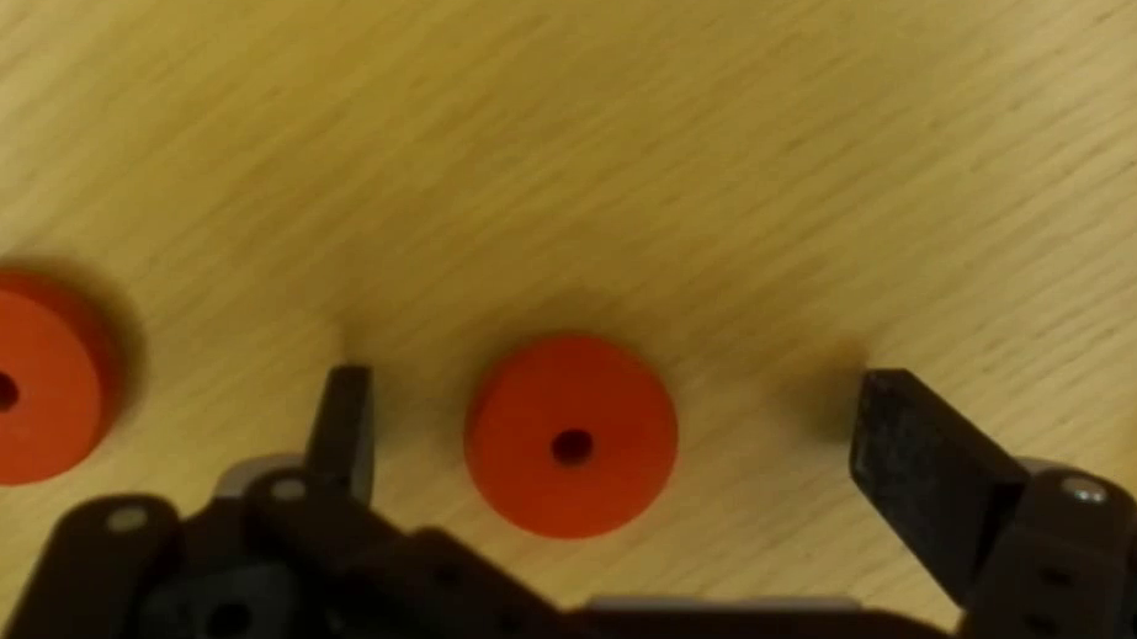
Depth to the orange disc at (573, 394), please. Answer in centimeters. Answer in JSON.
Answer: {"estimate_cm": 15.2}
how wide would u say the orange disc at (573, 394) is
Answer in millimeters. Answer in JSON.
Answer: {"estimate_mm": 36}
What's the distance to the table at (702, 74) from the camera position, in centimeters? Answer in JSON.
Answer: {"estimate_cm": 14.8}
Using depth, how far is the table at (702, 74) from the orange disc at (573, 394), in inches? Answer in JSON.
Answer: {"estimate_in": 2.2}
